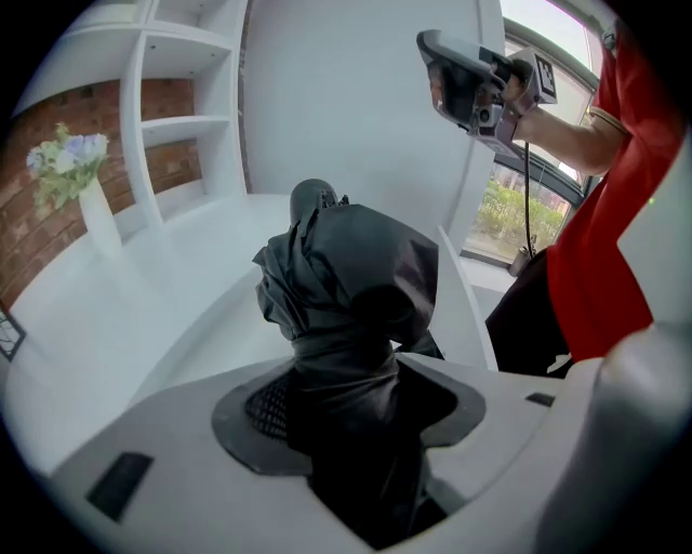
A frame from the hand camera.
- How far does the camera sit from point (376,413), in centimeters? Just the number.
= 7.8
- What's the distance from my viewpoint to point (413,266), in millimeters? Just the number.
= 91
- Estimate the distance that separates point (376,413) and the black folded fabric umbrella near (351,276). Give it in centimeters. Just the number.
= 8.2
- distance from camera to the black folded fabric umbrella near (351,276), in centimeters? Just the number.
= 8.3
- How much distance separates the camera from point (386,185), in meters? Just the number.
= 0.638
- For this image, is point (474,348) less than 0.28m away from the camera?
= Yes.
